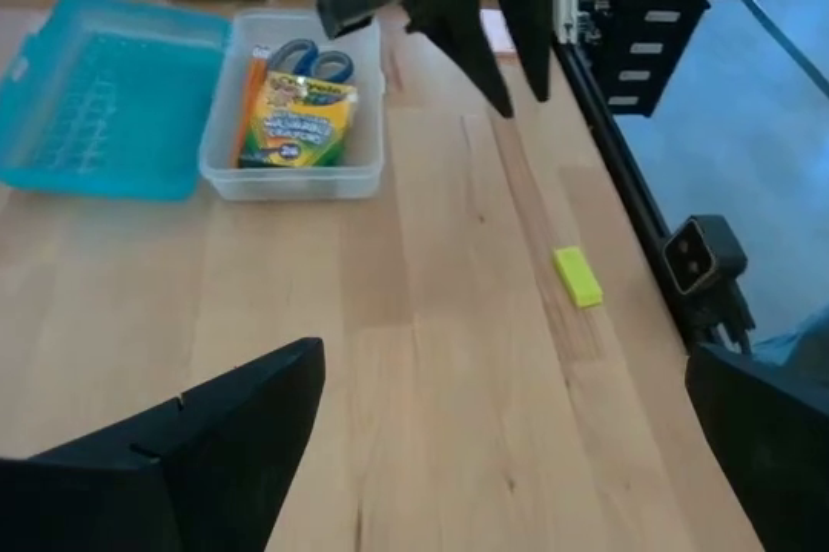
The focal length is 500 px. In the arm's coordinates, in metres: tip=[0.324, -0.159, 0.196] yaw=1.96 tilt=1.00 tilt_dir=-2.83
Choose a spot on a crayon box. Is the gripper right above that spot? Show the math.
Crayon box: pixel (293, 126)
Going straight down, the gripper lands at: (438, 535)
Offset right in the image: about -0.124 m
Offset up in the image: about 0.272 m
Image right, in the arm's axes = (cos(yaw), sin(yaw)) = (cos(1.96), sin(1.96)) = (-0.379, 0.925)
Image up, in the arm's axes = (-sin(yaw), cos(yaw)) = (-0.925, -0.379)
Move = offset right * image right + offset up * image up = -0.124 * (-0.379, 0.925) + 0.272 * (-0.925, -0.379) = (-0.205, -0.218) m
Target = tip + move = (0.324, -0.159) + (-0.205, -0.218) = (0.119, -0.377) m
Length of the move = sqrt((-0.205)^2 + (-0.218)^2) = 0.299 m
Lined up (within 0.02 m)? 0.299 >= 0.02, so no
